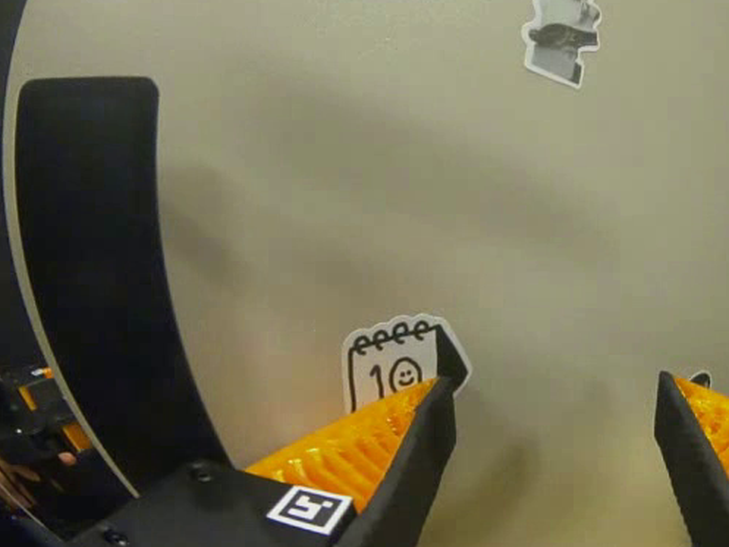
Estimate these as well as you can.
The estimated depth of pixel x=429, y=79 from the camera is 131 mm.
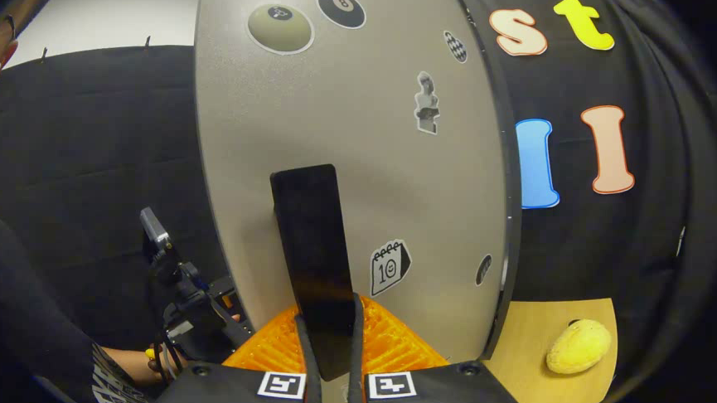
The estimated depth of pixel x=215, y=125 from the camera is 103 mm.
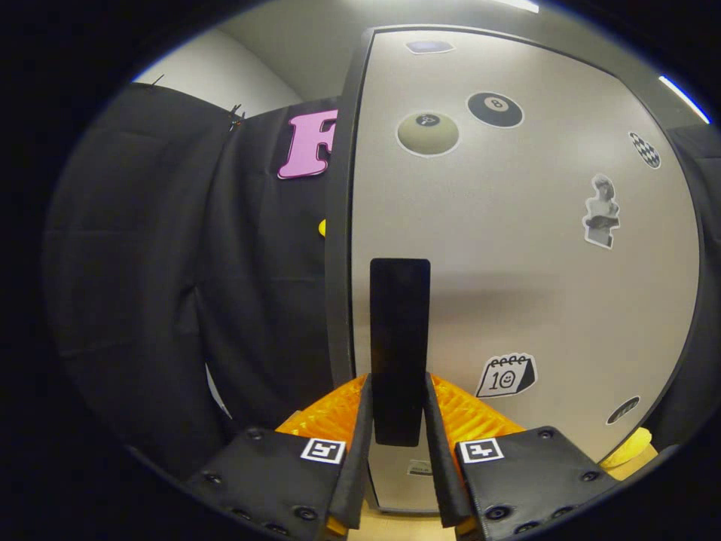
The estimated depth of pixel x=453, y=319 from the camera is 148 mm.
